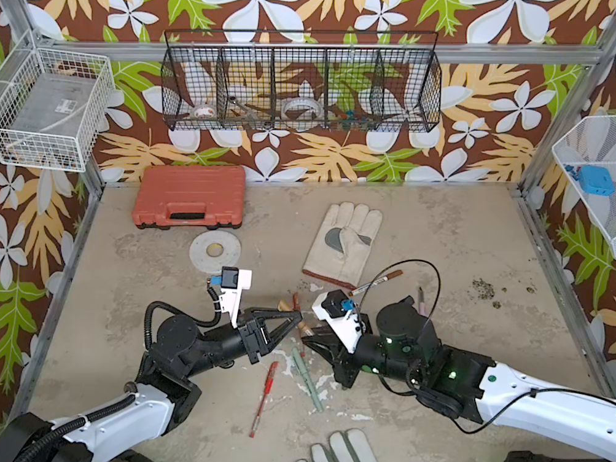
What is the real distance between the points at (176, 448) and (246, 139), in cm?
71.7
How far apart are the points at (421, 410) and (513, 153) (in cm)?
72.2
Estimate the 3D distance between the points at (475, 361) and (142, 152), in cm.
94.2
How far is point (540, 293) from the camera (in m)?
1.02
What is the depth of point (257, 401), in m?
0.87
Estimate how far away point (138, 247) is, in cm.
109.7
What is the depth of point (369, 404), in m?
0.86
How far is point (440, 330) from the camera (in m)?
0.97
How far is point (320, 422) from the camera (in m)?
0.85
